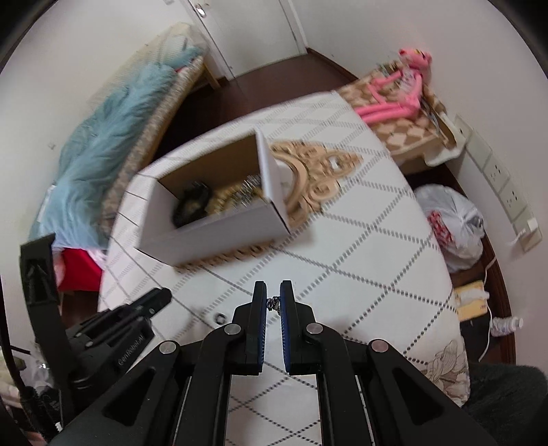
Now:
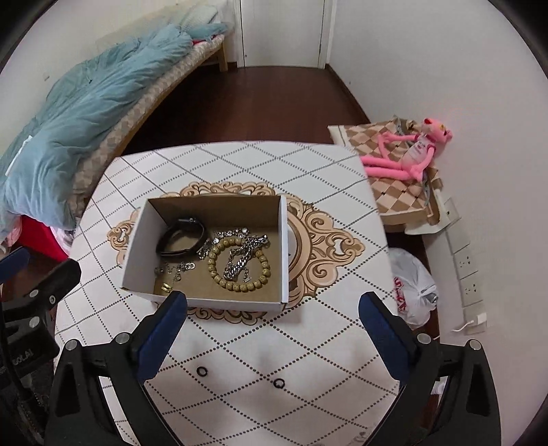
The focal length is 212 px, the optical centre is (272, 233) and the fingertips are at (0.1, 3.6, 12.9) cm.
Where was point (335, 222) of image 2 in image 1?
[327, 147]
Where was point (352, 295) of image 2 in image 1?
[361, 201]
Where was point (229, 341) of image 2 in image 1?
[242, 279]
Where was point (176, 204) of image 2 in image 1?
[178, 176]
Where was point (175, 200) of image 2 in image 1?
[177, 172]
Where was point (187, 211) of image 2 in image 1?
[189, 178]
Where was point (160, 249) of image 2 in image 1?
[175, 220]
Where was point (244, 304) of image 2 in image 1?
[237, 218]
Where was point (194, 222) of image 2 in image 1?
[198, 185]
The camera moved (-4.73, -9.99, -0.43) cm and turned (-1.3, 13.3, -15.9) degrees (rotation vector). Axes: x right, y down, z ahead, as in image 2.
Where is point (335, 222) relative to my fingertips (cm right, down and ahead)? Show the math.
In image 1: (327, 147)
Lens distortion: too large to triangulate
Depth by eye ≈ 30.1 cm
Right of the camera ≈ 9.3 cm
Down from the camera ≈ -1.5 cm
Offset = (right, down, depth) - fingertips = (9.3, -1.5, 30.1) - (0.1, 3.6, 12.9) = (9.2, -5.1, 17.2) cm
Between the fingers? no
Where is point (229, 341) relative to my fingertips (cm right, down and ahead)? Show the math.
In image 1: (242, 279)
Lens distortion: too large to triangulate
Depth by eye ≈ 22.5 cm
Right of the camera ≈ -5.1 cm
Down from the camera ≈ 12.9 cm
Offset = (right, down, depth) - fingertips = (-5.1, 12.9, 22.5) - (0.1, 3.6, 12.9) = (-5.2, 9.3, 9.6) cm
Between the fingers? no
